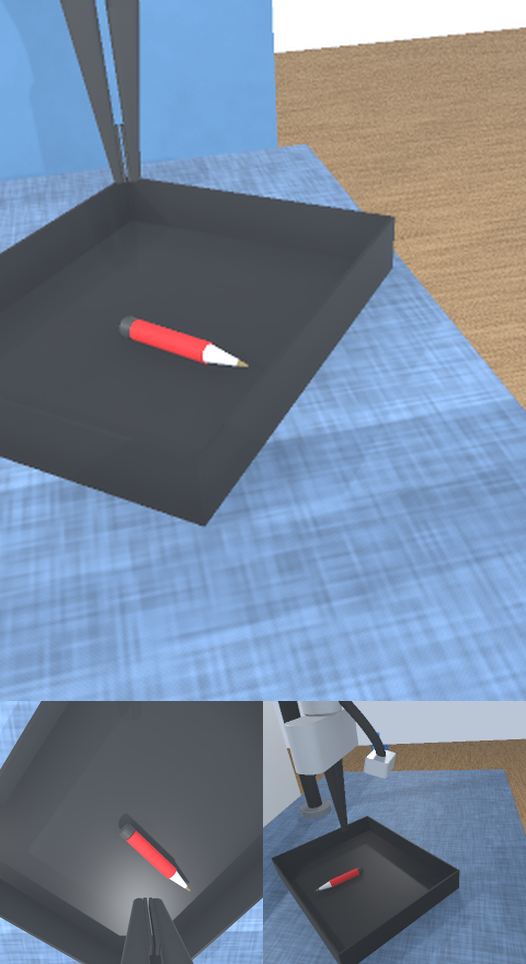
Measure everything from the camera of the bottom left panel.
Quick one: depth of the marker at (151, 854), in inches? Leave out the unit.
8.4
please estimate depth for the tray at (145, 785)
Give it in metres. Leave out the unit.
0.206
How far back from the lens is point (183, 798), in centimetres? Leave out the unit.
21.0
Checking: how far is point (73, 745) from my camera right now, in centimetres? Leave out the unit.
19.5
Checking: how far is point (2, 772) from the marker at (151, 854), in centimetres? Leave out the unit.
13.9
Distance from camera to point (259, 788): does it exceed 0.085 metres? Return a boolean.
True
